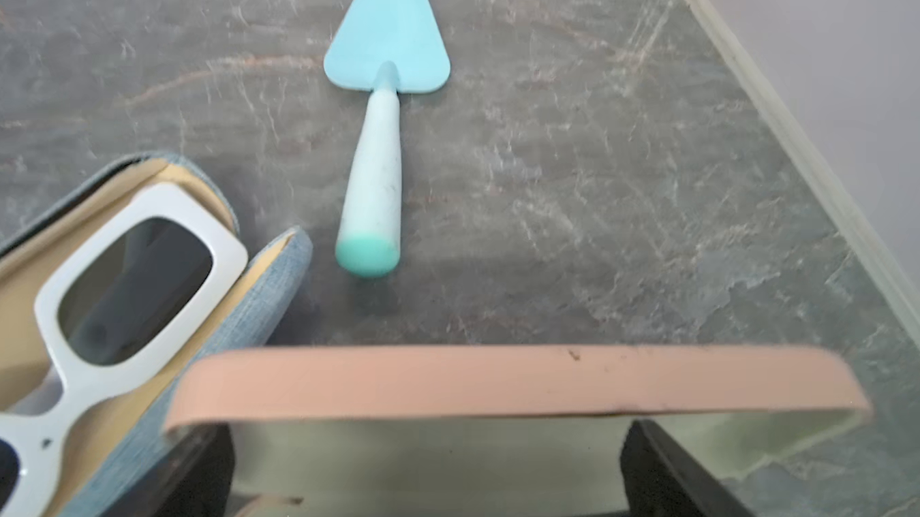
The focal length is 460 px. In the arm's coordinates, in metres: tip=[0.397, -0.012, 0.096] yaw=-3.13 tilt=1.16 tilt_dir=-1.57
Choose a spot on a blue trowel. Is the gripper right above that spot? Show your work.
Blue trowel: at (375, 148)
Spot straight below the gripper: (415, 509)
Gap right in the image ≈ -0.023 m
Gap up in the image ≈ 0.129 m
Image right, in the arm's axes = (cos(yaw), sin(yaw)) = (cos(-3.13), sin(-3.13)) = (-1.000, -0.012)
Image up, in the arm's axes = (-sin(yaw), cos(yaw)) = (0.012, -1.000)
Move = gap right × image right + gap up × image up = -0.023 × (-1.000, -0.012) + 0.129 × (0.012, -1.000) = (0.025, -0.129) m
Goal = tip + move = (0.397, -0.012) + (0.025, -0.129) = (0.422, -0.141) m
Length of the move = √(0.025² + (-0.129)²) = 0.131 m
Lined up (within 0.02 m)? 0.131 ≥ 0.02, so no
